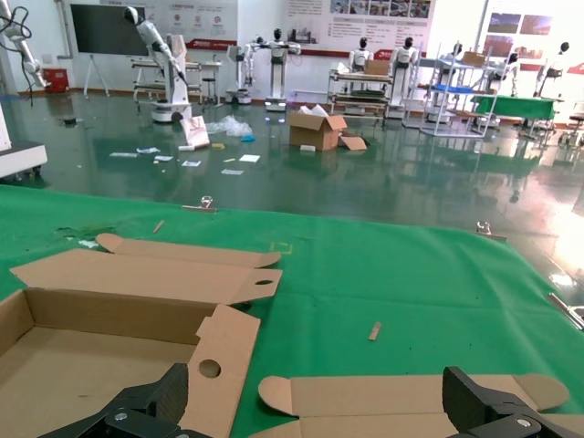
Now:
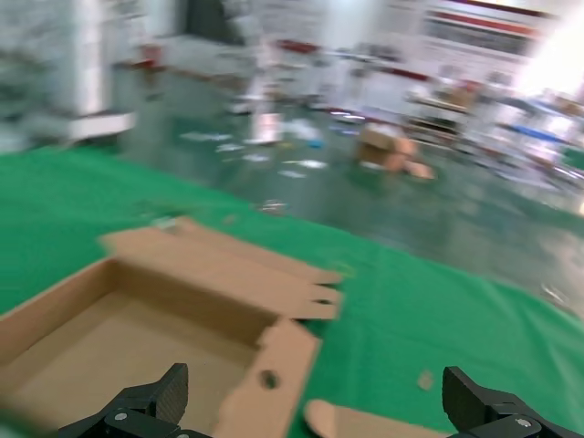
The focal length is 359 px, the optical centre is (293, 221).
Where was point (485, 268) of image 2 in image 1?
[432, 222]
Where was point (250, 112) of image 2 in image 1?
[176, 119]
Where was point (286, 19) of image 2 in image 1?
[194, 18]
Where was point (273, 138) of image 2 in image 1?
[205, 140]
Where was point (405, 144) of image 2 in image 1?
[338, 121]
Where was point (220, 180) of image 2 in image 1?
[159, 193]
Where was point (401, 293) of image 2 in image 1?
[343, 257]
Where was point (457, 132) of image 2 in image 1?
[382, 101]
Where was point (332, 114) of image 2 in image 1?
[262, 105]
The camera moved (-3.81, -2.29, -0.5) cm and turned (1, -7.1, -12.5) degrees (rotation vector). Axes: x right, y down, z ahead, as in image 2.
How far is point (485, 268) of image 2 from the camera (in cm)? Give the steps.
In image 1: (432, 222)
Lens distortion: small
Without the rotation = (432, 222) rotated by (-1, 7.1, 12.5) degrees = (481, 265)
Parallax in x = 481 − 485 = -4 px, too small to triangulate
Estimated depth ≈ 247.2 cm
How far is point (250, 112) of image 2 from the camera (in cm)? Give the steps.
In image 1: (176, 119)
Lens distortion: small
Without the rotation = (176, 119) rotated by (-1, 7.1, 12.5) degrees = (247, 111)
Parallax in x = 247 − 250 = -3 px, too small to triangulate
Estimated depth ≈ 516.4 cm
